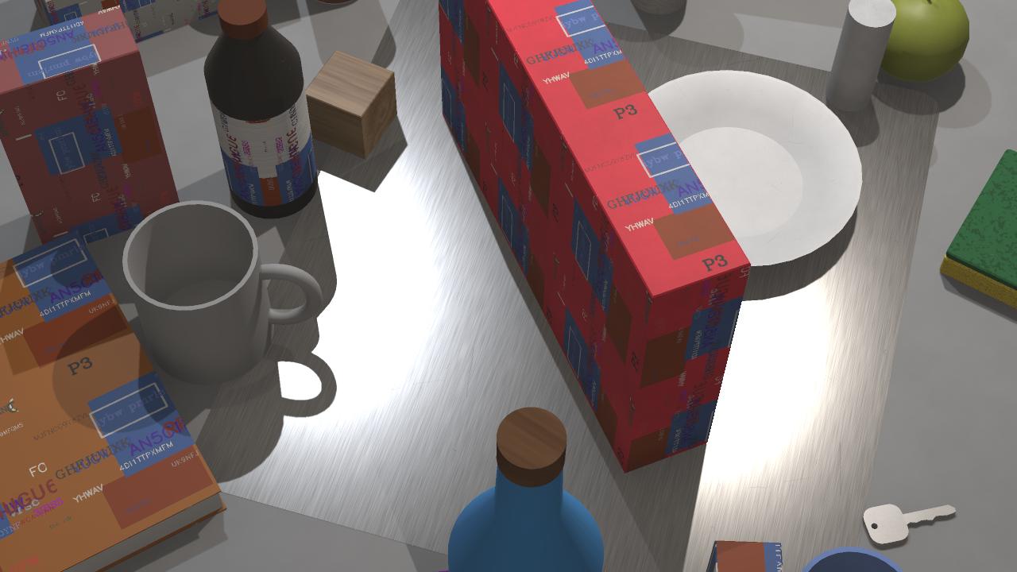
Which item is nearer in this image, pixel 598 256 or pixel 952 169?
pixel 598 256

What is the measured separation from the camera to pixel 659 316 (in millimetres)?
850

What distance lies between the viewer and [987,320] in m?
1.067

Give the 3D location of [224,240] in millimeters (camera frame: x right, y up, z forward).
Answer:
(-186, 30, 1031)

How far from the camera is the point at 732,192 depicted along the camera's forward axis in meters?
1.120

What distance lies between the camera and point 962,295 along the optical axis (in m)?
1.078

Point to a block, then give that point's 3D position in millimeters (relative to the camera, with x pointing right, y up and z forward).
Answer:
(351,103), at (-110, 128, 1105)

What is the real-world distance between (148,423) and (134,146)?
0.186 meters

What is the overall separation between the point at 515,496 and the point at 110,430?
0.387 m

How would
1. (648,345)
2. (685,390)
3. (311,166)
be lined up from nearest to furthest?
(648,345) < (685,390) < (311,166)

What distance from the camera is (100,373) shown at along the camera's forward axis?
1.006 meters

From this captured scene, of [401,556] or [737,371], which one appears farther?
[737,371]

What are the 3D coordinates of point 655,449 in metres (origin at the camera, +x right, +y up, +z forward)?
(0.092, -0.102, 0.986)

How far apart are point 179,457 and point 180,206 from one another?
0.159 m

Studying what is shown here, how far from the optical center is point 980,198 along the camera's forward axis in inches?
43.06

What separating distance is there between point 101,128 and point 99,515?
248mm

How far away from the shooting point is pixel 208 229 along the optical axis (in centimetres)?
102.4

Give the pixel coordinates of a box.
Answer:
(83, 128)

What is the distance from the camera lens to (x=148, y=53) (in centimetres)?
119.3
